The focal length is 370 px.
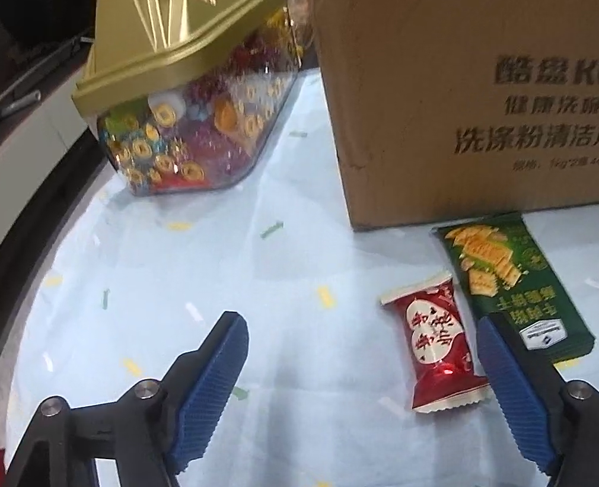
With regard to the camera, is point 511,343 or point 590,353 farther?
point 590,353

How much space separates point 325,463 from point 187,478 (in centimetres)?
6.2

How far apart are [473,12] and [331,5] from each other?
2.00 inches

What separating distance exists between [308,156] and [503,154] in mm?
139

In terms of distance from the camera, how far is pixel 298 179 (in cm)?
23.8

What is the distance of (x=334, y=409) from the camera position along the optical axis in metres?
0.138

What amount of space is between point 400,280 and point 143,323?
0.142 meters

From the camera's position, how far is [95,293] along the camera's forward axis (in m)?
0.214

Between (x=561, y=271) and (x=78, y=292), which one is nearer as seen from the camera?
(x=561, y=271)

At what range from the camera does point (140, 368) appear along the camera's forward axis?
172 millimetres

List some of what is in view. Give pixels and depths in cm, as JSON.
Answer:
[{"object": "red snack packet", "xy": [437, 346], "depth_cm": 12.7}, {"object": "gold lid", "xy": [188, 67], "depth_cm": 18.2}, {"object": "open cardboard box", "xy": [514, 73], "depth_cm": 11.3}, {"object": "green cracker packet", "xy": [514, 286], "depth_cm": 13.7}]

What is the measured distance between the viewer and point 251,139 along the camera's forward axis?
0.834ft

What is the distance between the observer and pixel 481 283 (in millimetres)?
142

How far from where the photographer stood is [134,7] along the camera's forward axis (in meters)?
0.173

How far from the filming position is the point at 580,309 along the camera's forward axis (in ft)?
0.431

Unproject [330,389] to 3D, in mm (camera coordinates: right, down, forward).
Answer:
(11, 61, 145)

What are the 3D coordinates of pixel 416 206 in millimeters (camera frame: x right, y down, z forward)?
(58, -19, 175)

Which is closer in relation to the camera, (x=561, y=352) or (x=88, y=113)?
(x=561, y=352)
